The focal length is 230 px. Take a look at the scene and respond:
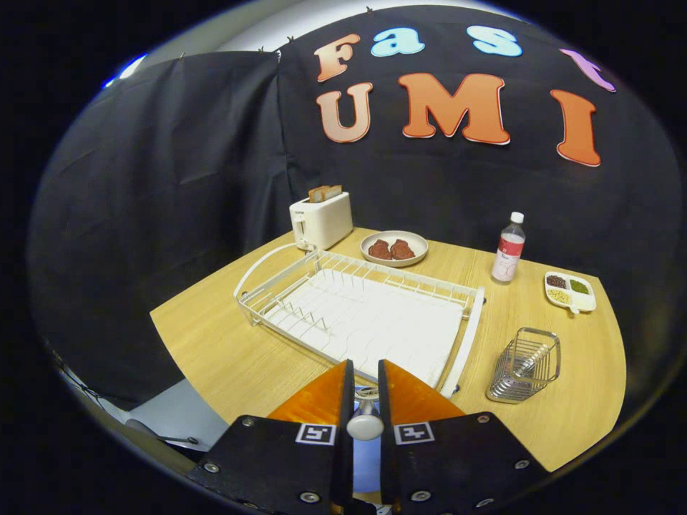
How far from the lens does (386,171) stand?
2.616ft

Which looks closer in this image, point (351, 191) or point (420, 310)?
point (420, 310)

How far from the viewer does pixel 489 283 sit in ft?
1.558

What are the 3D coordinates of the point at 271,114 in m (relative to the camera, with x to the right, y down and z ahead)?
(-0.376, -0.815, 0.921)

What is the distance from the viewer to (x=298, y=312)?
0.442 metres

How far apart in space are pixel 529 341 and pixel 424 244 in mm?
425

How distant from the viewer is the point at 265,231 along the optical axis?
1.096 metres

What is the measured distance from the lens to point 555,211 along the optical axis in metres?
0.458

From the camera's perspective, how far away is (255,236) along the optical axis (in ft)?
3.546

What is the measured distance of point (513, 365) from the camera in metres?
0.192

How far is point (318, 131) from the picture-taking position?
90.4 cm

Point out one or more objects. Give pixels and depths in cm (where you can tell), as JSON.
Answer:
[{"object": "metal wire basket", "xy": [506, 389]}, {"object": "bottle", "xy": [508, 249], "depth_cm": 41.7}, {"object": "plate", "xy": [421, 247], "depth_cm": 64.3}, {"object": "small divided dish", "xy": [591, 300]}, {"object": "spoon", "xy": [531, 362], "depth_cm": 22.8}, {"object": "table", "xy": [242, 357], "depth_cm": 34.6}]

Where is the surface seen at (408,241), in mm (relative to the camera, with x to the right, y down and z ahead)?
(193, -56, 682)

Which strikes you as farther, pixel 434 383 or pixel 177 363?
pixel 177 363

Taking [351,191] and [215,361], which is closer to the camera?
[215,361]

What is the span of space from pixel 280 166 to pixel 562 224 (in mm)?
1174

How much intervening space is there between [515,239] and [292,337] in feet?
1.617

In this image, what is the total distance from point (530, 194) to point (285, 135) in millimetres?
1078
